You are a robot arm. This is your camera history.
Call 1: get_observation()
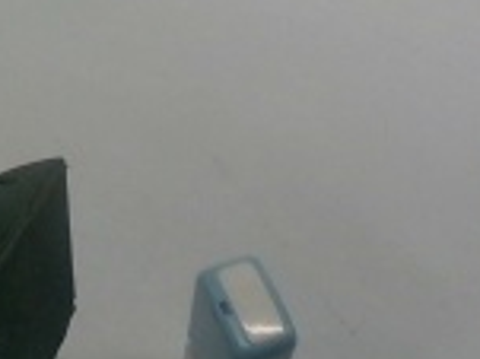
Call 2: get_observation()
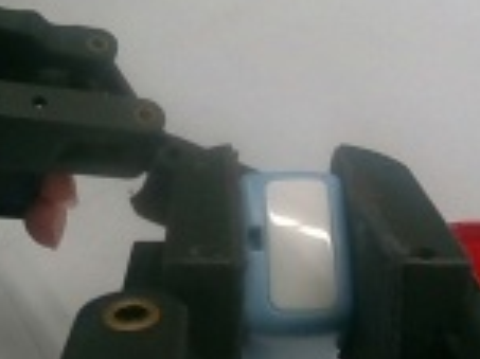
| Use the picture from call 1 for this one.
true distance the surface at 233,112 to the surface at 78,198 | 7 cm |
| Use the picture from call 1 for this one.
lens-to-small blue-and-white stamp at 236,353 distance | 13 cm |
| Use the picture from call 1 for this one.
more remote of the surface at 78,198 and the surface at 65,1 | the surface at 65,1 |
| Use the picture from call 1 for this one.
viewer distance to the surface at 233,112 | 25 cm |
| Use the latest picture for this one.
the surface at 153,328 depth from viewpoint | 7 cm |
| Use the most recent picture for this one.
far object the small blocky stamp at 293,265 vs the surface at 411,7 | the surface at 411,7 |
